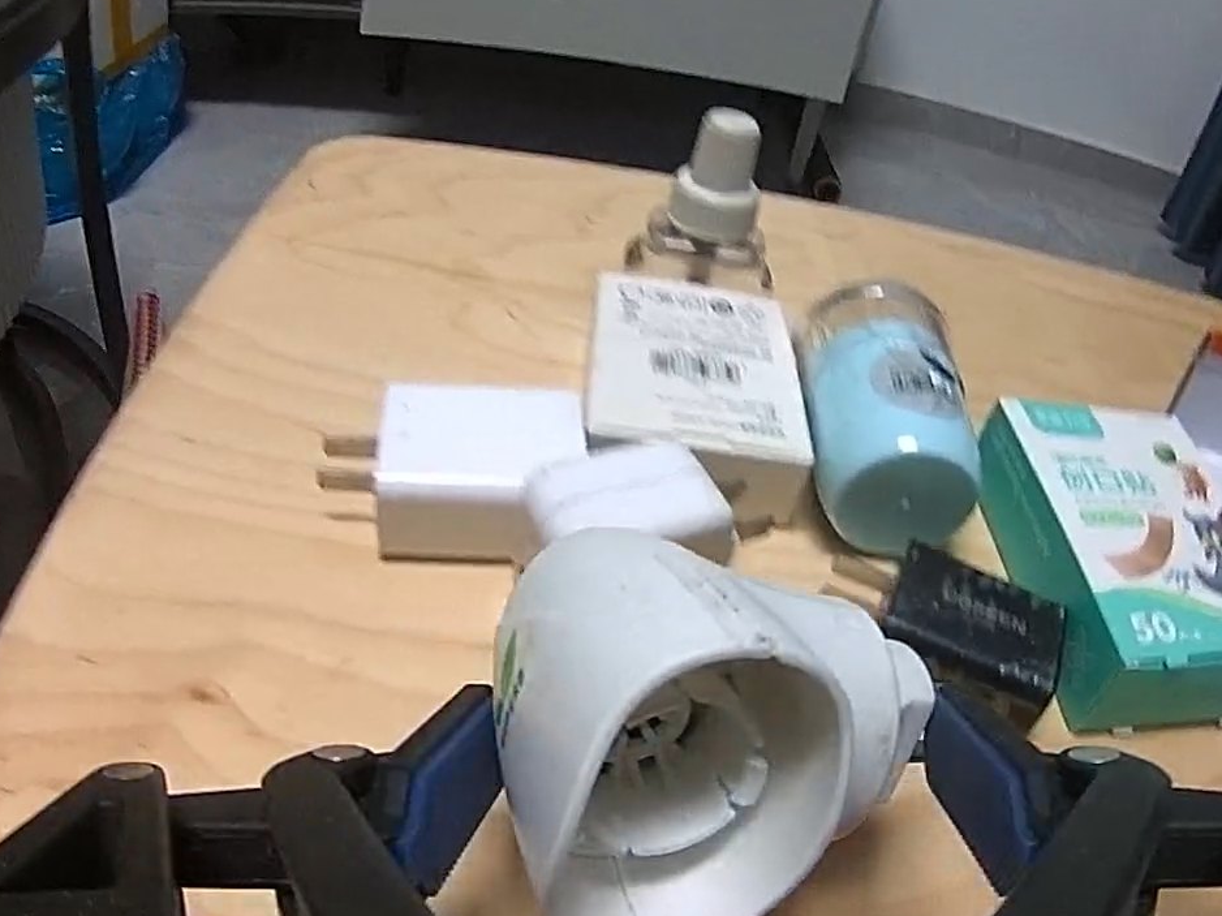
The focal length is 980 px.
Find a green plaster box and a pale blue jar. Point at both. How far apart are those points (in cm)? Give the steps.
Green plaster box: pixel (1128, 586), depth ~ 22.7 cm
Pale blue jar: pixel (887, 430), depth ~ 23.7 cm
Gap in the image plane ~ 7.2 cm
Depth gap = 23.7 - 22.7 = 1.0 cm
Total distance = sqrt(gap in the image plane**2 + depth gap**2) = sqrt(7.2**2 + 1.0**2) = 7.3 cm
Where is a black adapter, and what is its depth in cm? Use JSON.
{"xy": [972, 639], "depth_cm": 21.6}
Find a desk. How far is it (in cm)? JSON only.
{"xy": [229, 560], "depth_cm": 21.2}
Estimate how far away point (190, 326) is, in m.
0.271
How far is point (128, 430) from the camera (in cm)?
23.3
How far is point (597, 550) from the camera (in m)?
0.135
